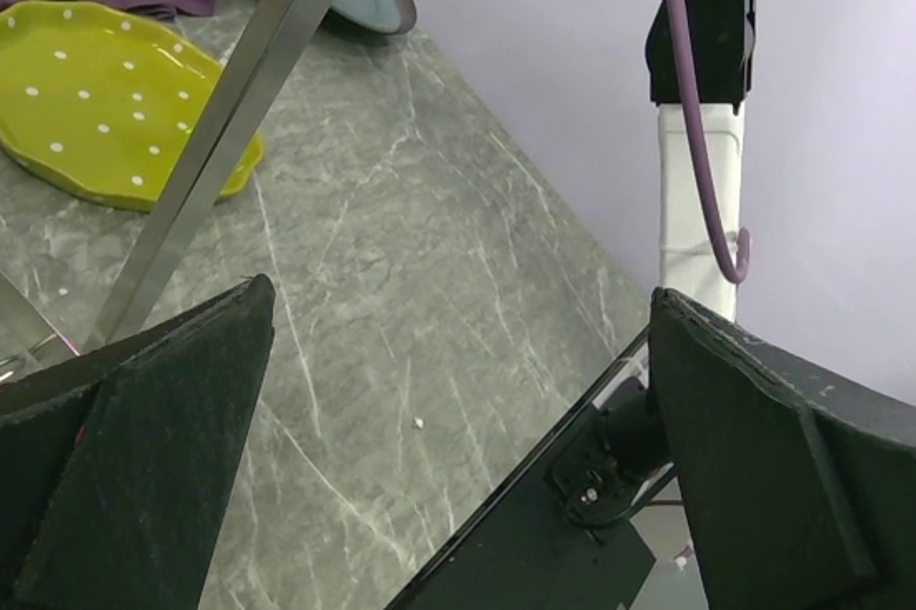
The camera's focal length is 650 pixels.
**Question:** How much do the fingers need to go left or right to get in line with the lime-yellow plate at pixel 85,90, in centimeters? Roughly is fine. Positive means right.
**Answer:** -28

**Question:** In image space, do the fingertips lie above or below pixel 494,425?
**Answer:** above

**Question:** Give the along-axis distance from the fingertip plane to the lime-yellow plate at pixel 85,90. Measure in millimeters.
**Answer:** 279

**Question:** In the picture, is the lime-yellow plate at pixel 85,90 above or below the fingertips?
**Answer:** above

